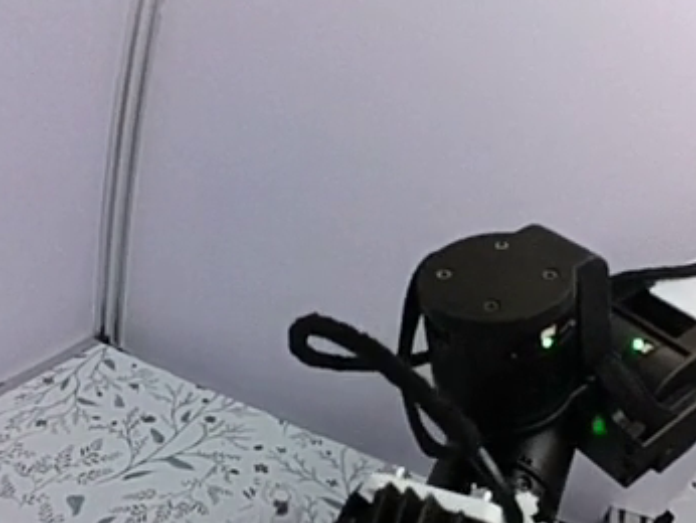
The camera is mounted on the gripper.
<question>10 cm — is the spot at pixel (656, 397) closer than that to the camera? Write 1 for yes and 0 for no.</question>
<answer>0</answer>
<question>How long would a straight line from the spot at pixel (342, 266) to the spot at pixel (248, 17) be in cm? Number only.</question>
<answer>32.5</answer>
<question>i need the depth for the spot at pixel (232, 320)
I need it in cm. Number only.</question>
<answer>89.6</answer>
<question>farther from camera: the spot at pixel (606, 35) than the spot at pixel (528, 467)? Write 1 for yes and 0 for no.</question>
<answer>1</answer>
